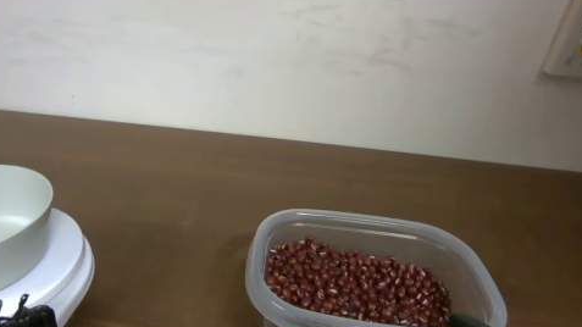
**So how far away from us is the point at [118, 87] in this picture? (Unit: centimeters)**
approx. 59.6 cm

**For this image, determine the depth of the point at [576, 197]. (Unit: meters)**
approx. 0.571 m

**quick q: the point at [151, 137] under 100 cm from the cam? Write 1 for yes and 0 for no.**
1

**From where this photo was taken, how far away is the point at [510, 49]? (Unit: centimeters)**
approx. 57.2 cm

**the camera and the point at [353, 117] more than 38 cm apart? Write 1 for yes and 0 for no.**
1

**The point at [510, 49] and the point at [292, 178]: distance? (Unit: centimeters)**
approx. 34.7 cm

